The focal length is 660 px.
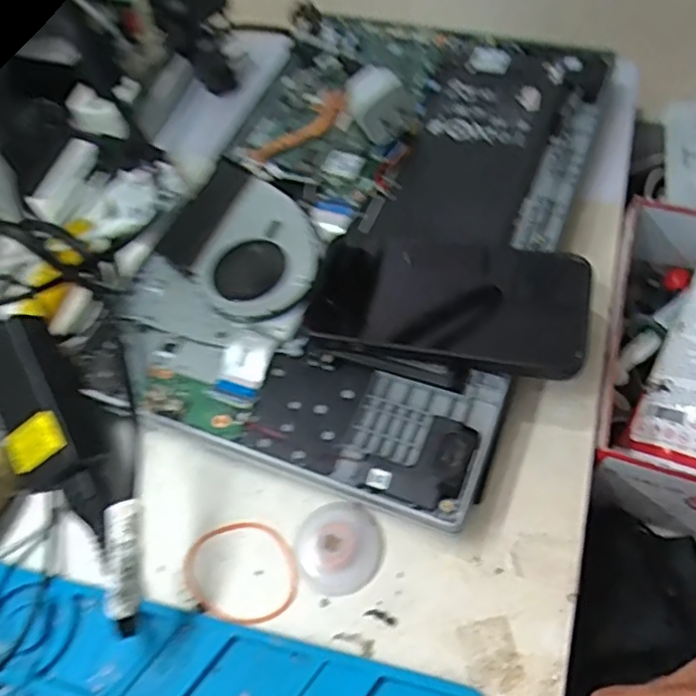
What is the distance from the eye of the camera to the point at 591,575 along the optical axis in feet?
1.147

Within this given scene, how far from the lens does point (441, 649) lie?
0.975 ft

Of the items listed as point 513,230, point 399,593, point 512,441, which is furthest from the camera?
point 513,230

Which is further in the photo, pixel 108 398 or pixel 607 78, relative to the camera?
pixel 607 78

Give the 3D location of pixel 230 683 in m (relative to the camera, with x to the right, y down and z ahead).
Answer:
(-0.054, 0.153, 0.300)

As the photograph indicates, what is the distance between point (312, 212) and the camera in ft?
1.392

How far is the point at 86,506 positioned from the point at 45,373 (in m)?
0.073

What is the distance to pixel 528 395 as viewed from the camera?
1.174ft

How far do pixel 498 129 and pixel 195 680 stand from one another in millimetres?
368

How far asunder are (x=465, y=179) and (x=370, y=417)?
0.174 meters

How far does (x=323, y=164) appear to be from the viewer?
44.2 cm

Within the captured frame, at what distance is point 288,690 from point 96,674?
94mm

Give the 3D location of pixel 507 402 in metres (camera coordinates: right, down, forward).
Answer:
(0.086, 0.029, 0.352)

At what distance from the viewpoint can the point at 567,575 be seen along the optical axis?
0.305 metres

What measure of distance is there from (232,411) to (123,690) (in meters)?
0.139

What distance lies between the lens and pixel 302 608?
318 mm

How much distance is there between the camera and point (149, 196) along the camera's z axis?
43.6cm

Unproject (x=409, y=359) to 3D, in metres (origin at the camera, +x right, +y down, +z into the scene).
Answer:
(0.032, 0.006, 0.344)

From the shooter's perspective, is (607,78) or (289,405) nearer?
(289,405)

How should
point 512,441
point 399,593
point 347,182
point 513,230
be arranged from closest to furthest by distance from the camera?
point 399,593 < point 512,441 < point 513,230 < point 347,182

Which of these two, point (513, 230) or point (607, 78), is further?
point (607, 78)

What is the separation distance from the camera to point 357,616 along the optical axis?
31.1 centimetres

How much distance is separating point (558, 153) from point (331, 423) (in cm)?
23.3
